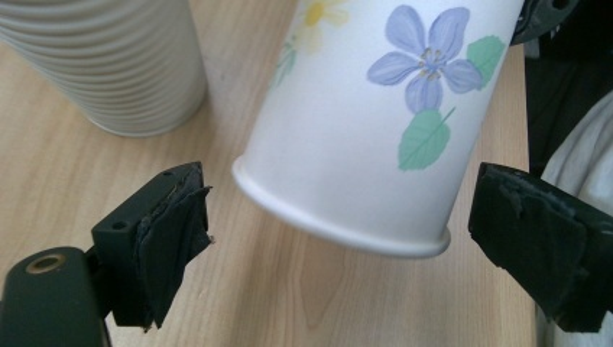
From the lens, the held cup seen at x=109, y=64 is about 119 mm away.
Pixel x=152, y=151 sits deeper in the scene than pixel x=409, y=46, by 107 mm.
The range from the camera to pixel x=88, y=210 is 159 mm.
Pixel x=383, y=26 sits 66 mm from the camera.
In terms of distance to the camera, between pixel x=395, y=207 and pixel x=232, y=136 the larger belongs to pixel x=232, y=136.
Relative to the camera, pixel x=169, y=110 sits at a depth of 164 mm.
